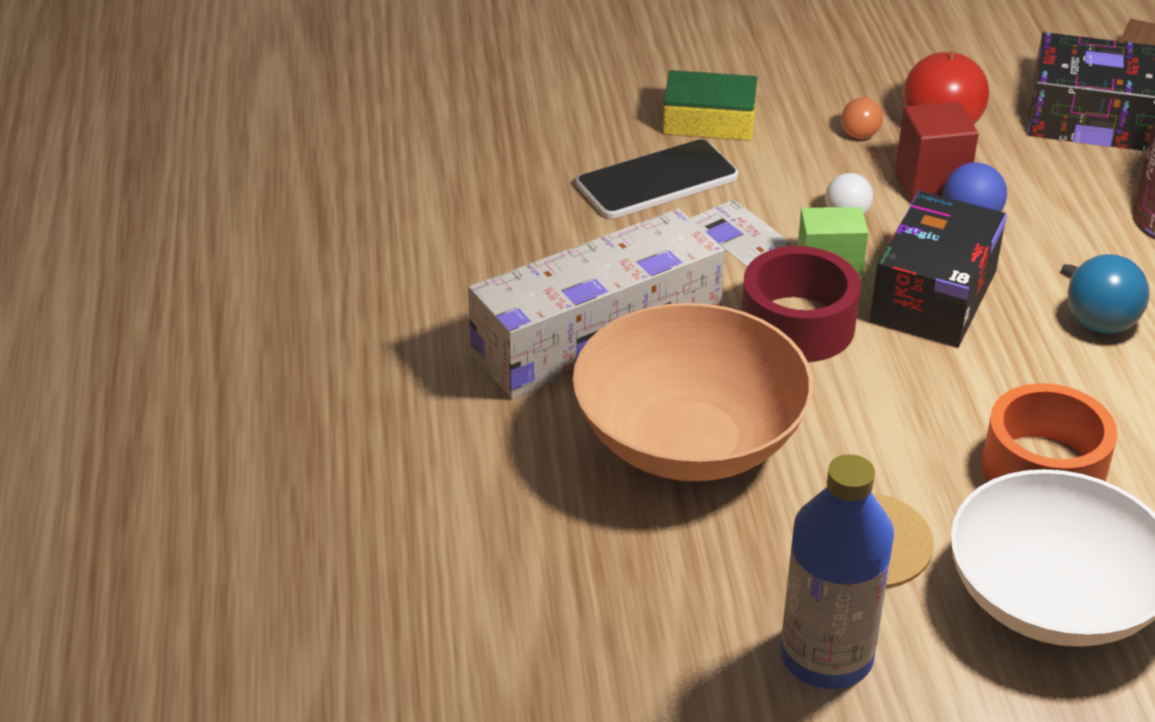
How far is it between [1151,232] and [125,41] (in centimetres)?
104.1

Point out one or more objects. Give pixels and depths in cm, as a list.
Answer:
- ball (862,117): 177.4 cm

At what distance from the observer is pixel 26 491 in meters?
1.436

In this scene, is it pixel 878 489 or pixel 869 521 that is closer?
pixel 869 521

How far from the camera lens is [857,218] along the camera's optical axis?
1.623 metres

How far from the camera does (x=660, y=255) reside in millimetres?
1544

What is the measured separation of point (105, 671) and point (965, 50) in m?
1.098

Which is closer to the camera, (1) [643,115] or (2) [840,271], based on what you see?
(2) [840,271]

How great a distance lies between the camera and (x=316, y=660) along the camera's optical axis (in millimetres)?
1309

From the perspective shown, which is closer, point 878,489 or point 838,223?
point 878,489

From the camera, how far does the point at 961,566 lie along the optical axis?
1.314m

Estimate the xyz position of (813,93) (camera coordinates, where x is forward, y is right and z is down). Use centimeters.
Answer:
(186.3, 23.5, -26.7)

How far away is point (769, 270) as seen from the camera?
1.586m

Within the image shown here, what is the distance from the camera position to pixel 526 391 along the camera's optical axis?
1.519 m

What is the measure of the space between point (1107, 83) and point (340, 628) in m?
0.917

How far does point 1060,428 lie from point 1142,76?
469 millimetres

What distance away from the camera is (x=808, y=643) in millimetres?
1268

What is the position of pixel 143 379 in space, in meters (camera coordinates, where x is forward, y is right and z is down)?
(1.535, -0.357, 0.015)
